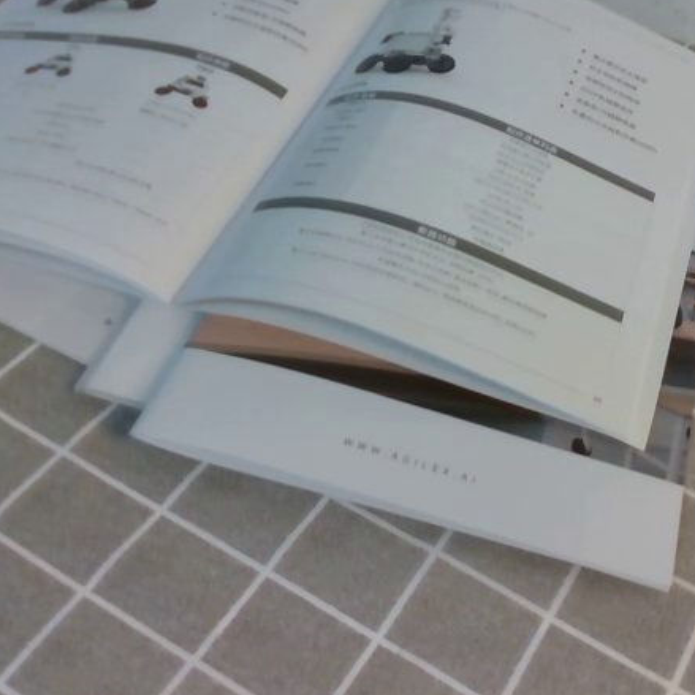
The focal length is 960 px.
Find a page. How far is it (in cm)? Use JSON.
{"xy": [483, 198], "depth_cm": 44.7}
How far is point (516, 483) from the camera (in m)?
0.376
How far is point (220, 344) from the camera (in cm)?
39.7
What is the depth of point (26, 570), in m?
0.345
